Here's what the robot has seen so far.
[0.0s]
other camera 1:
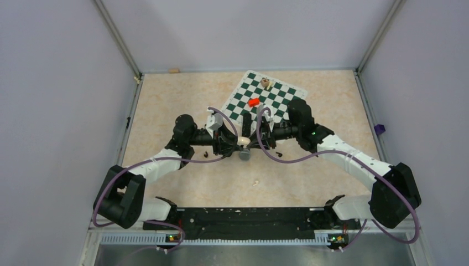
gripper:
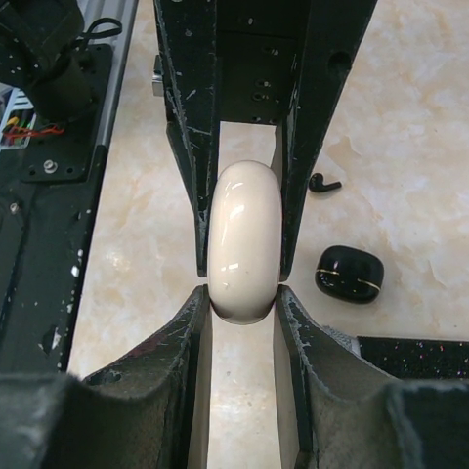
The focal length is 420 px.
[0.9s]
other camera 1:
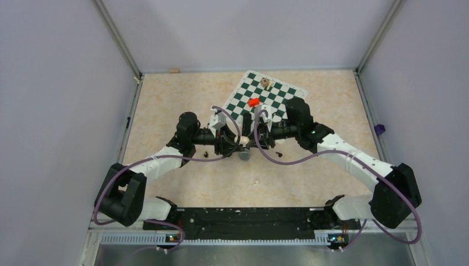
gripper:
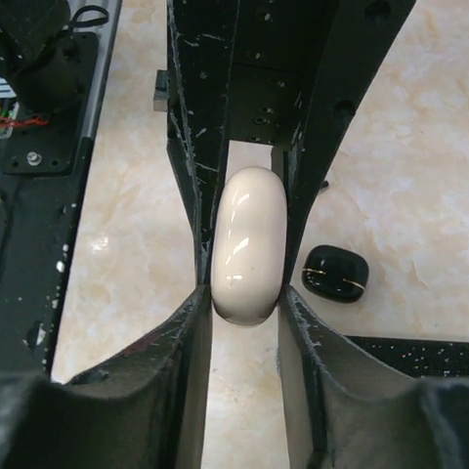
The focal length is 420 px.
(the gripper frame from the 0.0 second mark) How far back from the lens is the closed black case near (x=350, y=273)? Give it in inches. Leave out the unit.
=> 13.3
